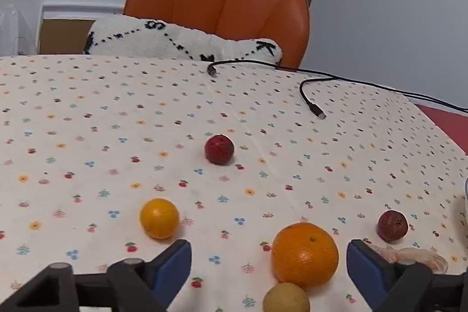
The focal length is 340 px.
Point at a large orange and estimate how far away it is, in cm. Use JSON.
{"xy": [305, 254], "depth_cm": 18.8}
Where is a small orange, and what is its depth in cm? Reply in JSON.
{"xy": [159, 214], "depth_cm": 19.4}
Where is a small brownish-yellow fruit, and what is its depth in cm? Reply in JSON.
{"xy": [285, 303], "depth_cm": 17.0}
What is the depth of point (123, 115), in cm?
29.9
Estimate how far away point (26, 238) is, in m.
0.163
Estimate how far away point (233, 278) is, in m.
0.197
